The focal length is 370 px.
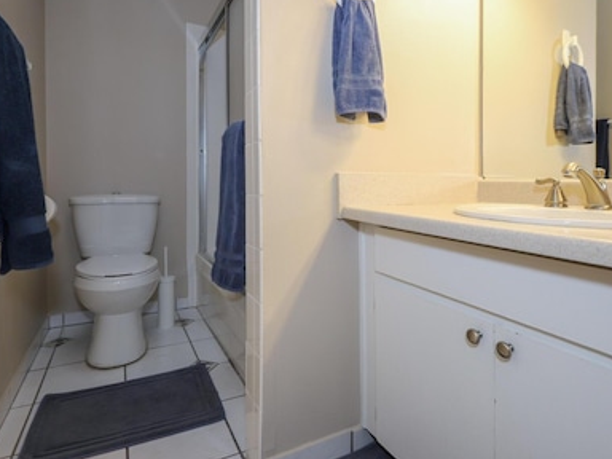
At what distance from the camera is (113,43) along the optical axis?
2.30m

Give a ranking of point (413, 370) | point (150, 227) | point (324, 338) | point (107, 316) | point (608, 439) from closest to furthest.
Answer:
1. point (608, 439)
2. point (413, 370)
3. point (324, 338)
4. point (107, 316)
5. point (150, 227)

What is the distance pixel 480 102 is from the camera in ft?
4.28

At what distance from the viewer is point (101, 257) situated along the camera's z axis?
6.86ft

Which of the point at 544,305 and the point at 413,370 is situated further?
the point at 413,370

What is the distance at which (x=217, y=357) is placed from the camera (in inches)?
77.3

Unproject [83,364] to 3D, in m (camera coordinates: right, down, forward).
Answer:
(-1.03, 0.62, 1.94)

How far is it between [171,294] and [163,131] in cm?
105

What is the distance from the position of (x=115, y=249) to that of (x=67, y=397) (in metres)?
0.82

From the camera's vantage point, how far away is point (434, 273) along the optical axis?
88cm

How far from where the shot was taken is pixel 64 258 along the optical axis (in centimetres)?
236

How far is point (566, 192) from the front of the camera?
1.10m

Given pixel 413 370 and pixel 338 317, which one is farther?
pixel 338 317

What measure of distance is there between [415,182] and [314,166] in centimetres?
37

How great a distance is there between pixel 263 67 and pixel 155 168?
1.72m

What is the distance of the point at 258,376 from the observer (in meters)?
1.12

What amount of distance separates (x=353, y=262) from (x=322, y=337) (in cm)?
24

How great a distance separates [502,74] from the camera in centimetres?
125

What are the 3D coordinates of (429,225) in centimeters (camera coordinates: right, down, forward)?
(27, -1, 79)

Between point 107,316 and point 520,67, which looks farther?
point 107,316

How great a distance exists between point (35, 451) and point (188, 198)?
153cm

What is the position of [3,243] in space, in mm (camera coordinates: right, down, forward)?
(-918, 29, 1237)

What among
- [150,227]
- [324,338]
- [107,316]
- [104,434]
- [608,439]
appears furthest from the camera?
[150,227]
